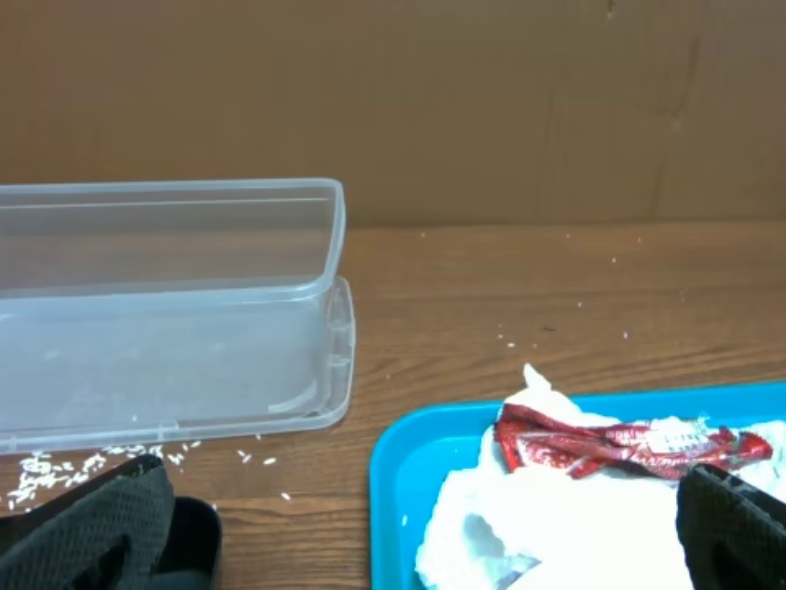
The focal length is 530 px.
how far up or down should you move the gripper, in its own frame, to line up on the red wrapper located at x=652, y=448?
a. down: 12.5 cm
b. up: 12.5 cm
a

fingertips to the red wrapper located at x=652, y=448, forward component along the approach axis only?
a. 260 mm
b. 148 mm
b

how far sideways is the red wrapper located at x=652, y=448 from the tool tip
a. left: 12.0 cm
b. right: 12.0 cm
b

